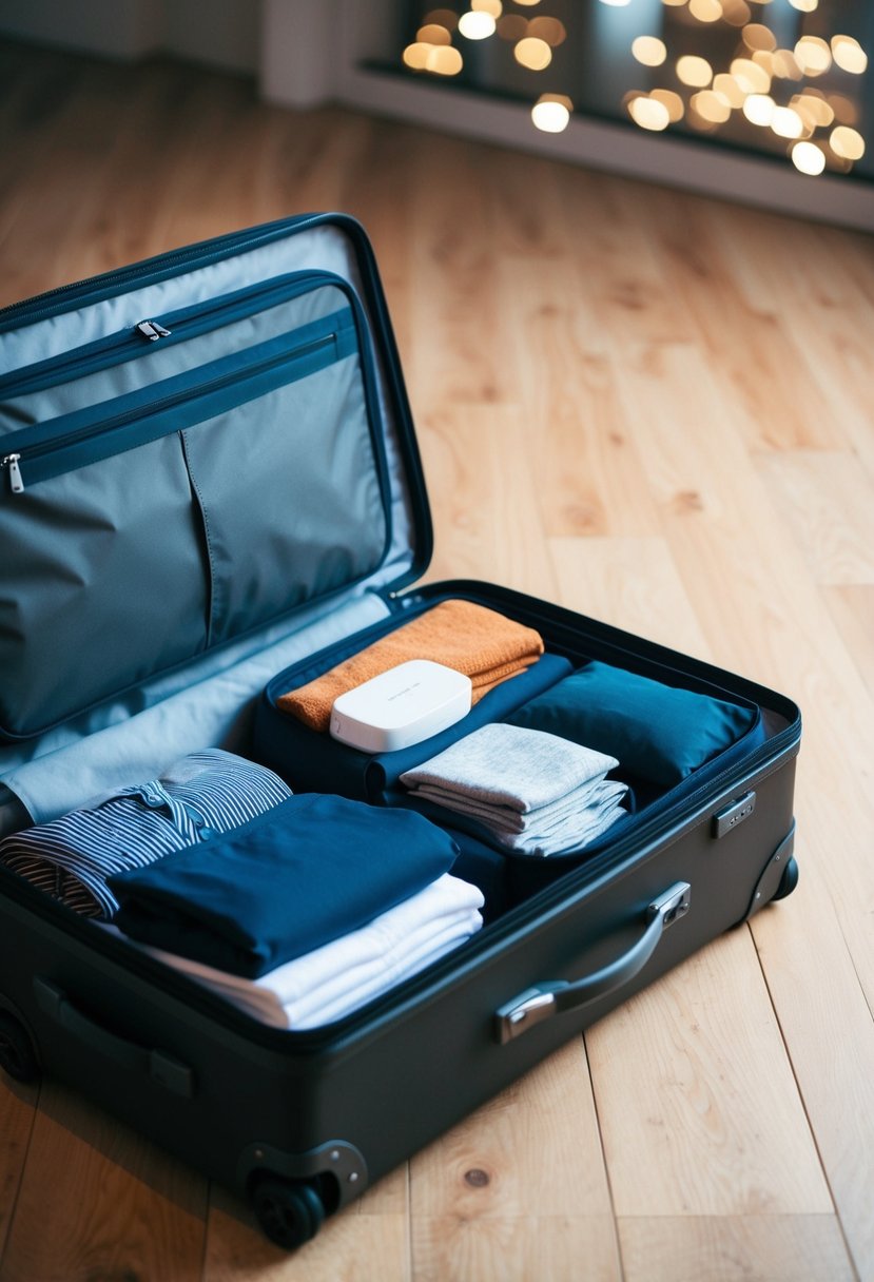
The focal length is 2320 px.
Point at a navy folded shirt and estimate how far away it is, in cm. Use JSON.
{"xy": [280, 884], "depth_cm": 179.9}
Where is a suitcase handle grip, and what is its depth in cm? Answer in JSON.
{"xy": [595, 983], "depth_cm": 184.2}
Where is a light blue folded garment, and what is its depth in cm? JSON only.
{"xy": [524, 789], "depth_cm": 194.9}
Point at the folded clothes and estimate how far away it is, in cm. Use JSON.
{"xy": [350, 960], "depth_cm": 178.2}
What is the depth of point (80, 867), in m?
1.87
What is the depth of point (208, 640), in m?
2.13
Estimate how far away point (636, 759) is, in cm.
203.2
